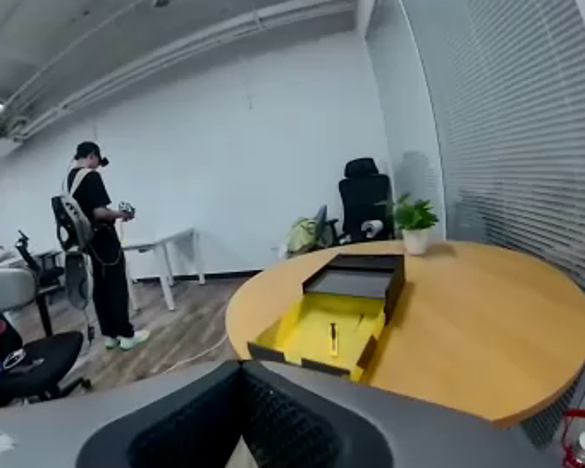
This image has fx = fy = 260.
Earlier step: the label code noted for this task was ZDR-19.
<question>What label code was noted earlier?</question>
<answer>The label code noted earlier was ZDR-19.</answer>
<question>How far is the point at (334, 341) from me, looking through this camera? Roughly is fine.</question>
<answer>0.5 m</answer>
<question>Based on this photo, what's the distance between the point at (334, 341) and pixel (396, 174)? Roughly is fine.</question>
<answer>2.2 m</answer>
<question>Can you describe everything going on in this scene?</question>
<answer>A round wooden table holds an open box with a bright yellow interior and a small, slim object lying inside it, with a potted green plant nearby. To the left, a person in dark clothes wearing a cap and a backpack-like pack stands holding a device in front of a white wall. Office chairs, a white desk and window blinds fill out the rest of the room.</answer>
<question>camera to pixel (351, 195) distance pls
Roughly is fine.</question>
<answer>2.6 m</answer>
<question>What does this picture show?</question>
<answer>It shows an office-like room with an open black and yellow box on a round wooden table and a person standing off to the left.</answer>
